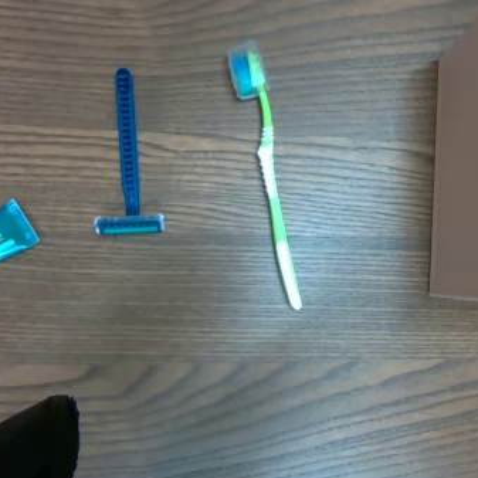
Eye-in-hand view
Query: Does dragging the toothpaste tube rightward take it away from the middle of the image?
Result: No
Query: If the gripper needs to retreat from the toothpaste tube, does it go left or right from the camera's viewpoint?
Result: Right
